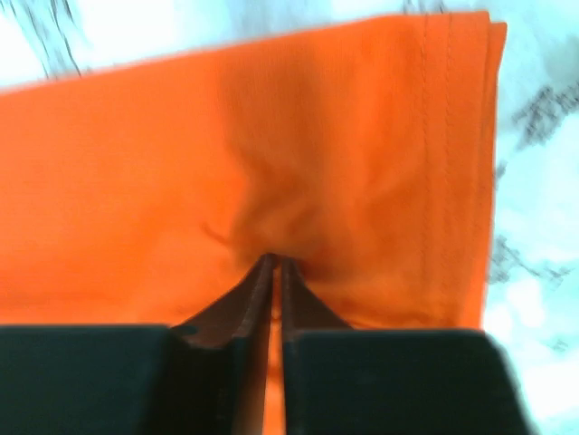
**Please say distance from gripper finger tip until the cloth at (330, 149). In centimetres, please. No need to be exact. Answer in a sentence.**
The gap between the jaw tips and the cloth is about 5 cm.

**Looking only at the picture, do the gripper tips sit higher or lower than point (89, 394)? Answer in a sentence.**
The gripper tips are higher in the picture.

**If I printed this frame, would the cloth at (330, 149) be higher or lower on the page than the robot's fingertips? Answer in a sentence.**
The cloth at (330, 149) is higher in the frame.

